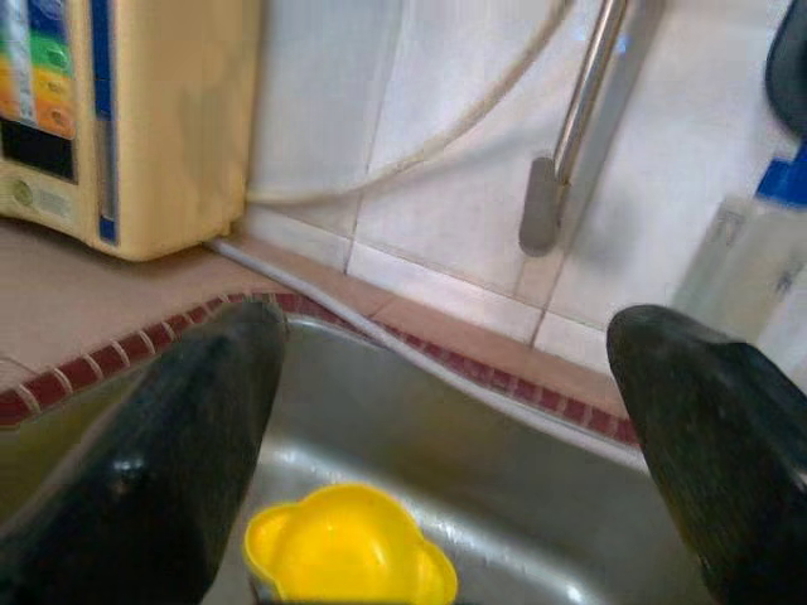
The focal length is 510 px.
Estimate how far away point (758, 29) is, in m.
0.337
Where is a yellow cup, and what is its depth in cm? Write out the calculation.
Location: (346, 556)
Edges: (243, 542), (434, 544)
Span in pixels = sqrt((434 - 243)**2 + (544 - 542)**2) = 191 px
Physical span ~ 13.1 cm
Distance = focal length * physical span / span in pixels = 510 * 13.1 / 191 = 35.0 cm
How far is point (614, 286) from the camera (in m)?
0.412
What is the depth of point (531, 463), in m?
0.374
